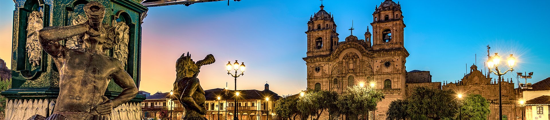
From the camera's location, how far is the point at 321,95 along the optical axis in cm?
4906

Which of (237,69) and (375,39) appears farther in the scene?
(375,39)

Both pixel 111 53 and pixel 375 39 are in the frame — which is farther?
pixel 375 39

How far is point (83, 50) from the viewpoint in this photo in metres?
3.38

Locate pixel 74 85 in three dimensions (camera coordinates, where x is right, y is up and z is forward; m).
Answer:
(-1.51, -0.19, 3.27)

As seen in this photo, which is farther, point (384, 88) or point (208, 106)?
point (208, 106)

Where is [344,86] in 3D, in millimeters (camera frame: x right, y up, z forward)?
(9805, -3796, 61781)

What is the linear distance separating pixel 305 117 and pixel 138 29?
44489mm

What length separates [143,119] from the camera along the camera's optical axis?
16.2 feet

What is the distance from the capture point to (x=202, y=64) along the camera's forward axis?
739cm

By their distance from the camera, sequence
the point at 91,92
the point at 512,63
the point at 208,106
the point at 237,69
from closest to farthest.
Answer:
1. the point at 91,92
2. the point at 512,63
3. the point at 237,69
4. the point at 208,106

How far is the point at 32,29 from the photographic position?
4.45 m

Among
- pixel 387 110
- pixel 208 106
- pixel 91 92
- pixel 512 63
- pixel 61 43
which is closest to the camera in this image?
pixel 91 92

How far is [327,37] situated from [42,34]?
62.2m

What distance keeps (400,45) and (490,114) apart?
14.4 m

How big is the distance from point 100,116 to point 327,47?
203 ft

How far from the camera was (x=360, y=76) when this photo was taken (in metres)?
60.8

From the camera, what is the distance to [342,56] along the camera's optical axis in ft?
204

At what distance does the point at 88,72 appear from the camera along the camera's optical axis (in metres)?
3.31

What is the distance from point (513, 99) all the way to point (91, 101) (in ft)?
205

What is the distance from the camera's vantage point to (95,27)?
3.44 metres

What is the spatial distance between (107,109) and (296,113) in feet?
159

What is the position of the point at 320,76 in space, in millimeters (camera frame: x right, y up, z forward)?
(6715, -2421, 64062)
